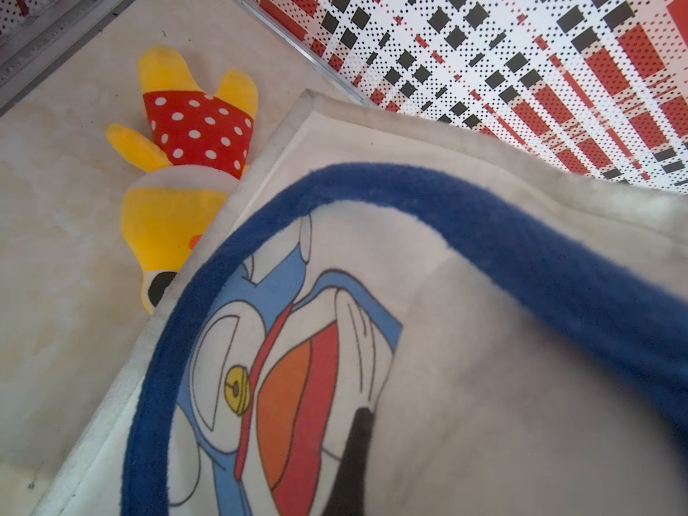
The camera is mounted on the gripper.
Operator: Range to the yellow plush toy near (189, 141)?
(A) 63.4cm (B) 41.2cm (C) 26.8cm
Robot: C
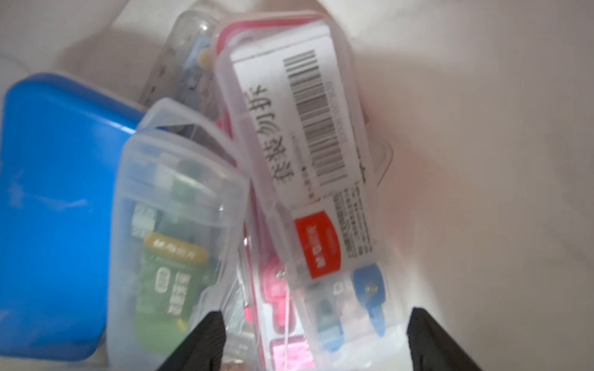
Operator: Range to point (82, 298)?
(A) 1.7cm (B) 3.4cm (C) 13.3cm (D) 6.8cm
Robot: C
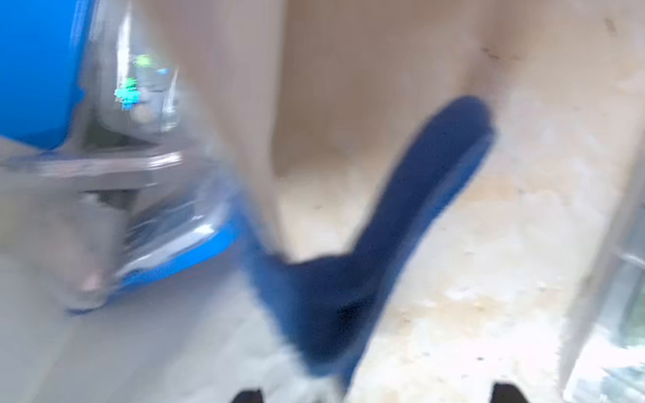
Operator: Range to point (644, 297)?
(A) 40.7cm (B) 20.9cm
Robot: B
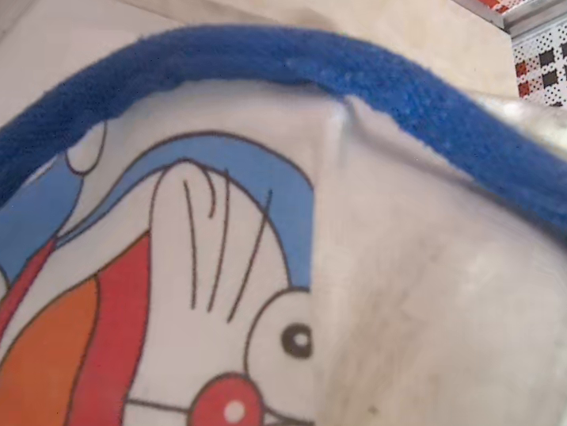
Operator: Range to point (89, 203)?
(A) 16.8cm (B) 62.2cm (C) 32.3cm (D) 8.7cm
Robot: A
